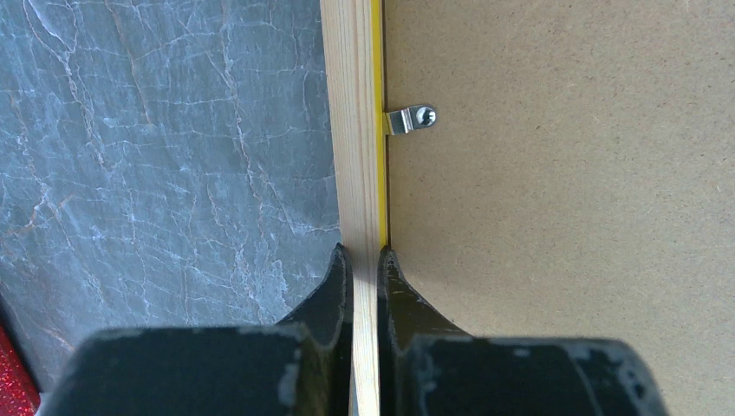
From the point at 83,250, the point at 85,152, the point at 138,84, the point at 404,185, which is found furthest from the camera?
the point at 83,250

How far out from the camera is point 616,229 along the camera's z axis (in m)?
0.12

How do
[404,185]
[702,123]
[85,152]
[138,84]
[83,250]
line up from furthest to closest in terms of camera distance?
1. [83,250]
2. [85,152]
3. [138,84]
4. [404,185]
5. [702,123]

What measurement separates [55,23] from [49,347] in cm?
29.5

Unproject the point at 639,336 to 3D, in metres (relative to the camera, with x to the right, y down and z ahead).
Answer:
(0.097, 0.046, 0.136)

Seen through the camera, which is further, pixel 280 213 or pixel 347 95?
pixel 280 213

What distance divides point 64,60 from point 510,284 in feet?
0.70

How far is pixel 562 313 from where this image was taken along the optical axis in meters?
0.14

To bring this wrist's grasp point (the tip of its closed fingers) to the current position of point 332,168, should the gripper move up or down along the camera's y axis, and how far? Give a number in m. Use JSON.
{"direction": "up", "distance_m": 0.035}

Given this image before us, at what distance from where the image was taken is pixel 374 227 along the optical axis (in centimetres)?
13.5

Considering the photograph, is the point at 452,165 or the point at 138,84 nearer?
the point at 452,165

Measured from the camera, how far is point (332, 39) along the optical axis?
0.370 feet

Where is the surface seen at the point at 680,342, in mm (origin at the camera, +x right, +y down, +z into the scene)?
(109, 47, 131)

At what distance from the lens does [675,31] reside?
0.09 m

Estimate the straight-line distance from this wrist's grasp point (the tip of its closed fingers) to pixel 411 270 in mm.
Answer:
20

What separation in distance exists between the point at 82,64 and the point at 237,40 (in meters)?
0.08

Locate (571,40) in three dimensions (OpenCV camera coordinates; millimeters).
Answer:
(54, -46, 101)

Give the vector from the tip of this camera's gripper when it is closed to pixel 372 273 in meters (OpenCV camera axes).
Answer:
(0.002, 0.001, -0.036)

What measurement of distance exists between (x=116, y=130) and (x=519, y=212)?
183 mm

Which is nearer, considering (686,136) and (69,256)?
(686,136)

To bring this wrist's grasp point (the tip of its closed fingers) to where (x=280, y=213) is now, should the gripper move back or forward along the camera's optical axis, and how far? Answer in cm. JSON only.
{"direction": "forward", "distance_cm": 2.2}

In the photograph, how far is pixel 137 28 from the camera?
147 mm

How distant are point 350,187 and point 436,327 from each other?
0.07 m

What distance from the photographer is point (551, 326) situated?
0.475 ft

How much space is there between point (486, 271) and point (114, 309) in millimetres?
256

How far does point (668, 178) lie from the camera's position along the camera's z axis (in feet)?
0.36

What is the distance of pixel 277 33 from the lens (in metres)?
0.13
